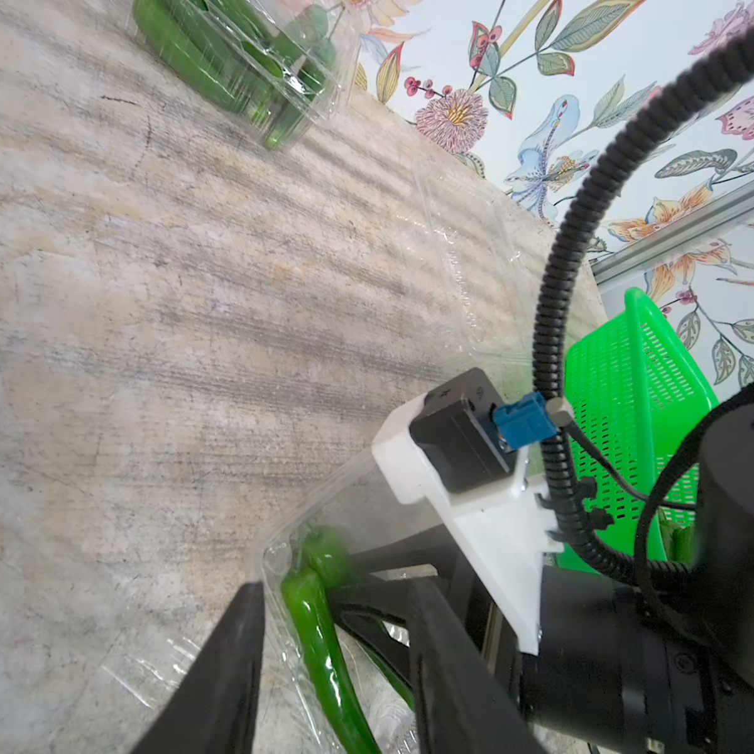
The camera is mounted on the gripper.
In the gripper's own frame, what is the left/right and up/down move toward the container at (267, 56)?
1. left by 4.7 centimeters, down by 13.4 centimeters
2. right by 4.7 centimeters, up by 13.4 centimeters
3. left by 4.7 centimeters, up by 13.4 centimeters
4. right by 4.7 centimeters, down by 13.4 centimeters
3.

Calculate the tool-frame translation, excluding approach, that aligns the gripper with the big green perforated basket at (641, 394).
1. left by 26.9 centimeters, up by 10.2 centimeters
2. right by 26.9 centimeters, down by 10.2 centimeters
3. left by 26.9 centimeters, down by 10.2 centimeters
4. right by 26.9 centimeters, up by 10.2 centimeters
2.

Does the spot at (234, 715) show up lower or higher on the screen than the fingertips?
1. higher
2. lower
2.

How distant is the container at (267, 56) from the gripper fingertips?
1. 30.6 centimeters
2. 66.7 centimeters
1.

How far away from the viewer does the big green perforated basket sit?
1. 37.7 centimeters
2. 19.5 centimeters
1.

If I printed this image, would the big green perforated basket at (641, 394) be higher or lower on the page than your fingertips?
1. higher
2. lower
1.

